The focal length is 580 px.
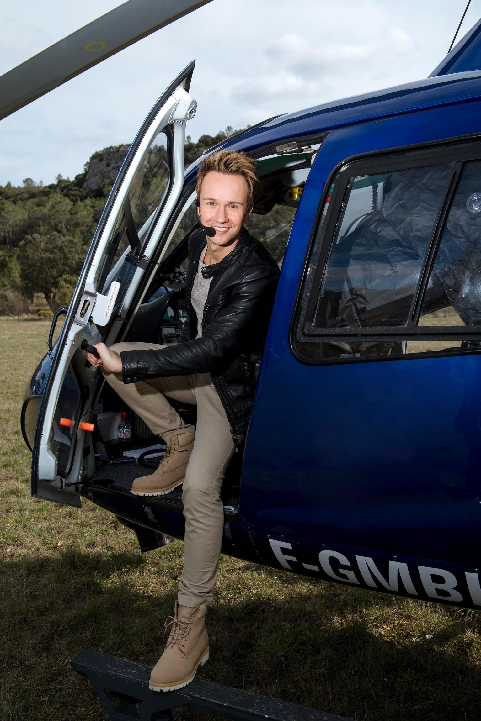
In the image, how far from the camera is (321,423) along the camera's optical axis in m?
1.82

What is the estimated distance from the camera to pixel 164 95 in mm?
2314

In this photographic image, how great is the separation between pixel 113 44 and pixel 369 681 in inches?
107

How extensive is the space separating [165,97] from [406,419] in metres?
1.59

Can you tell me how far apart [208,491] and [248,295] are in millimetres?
739

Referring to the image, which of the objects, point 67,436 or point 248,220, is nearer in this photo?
point 67,436

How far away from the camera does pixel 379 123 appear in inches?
73.5

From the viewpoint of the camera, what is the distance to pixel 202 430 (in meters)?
2.25

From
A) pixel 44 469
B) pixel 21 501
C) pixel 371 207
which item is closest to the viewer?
pixel 371 207

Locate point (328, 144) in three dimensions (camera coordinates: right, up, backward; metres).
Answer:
(0.30, 0.73, -1.96)

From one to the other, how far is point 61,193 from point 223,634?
246 ft

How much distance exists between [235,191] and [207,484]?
1.12 metres

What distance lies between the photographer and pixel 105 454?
3045 mm

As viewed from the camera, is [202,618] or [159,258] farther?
[159,258]

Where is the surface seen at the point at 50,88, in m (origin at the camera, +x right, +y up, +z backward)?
(-0.66, 0.95, -2.02)

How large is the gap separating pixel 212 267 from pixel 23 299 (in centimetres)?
3227

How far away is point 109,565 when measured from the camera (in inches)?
139

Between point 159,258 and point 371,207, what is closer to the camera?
point 371,207

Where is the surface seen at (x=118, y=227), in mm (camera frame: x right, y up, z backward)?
(-516, 563, -2451)

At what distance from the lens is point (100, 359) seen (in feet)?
7.13

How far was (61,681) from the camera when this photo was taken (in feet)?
8.29

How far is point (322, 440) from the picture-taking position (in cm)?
181

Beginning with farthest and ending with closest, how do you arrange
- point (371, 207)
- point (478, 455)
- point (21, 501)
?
point (21, 501) > point (371, 207) > point (478, 455)
